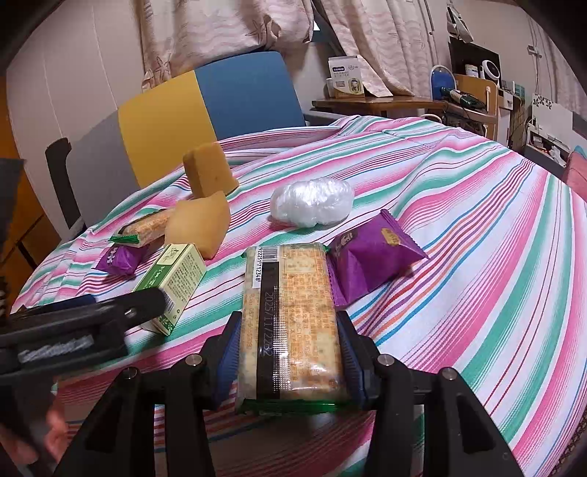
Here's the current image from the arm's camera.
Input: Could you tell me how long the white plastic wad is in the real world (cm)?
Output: 7
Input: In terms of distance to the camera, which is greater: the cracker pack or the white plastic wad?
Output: white plastic wad
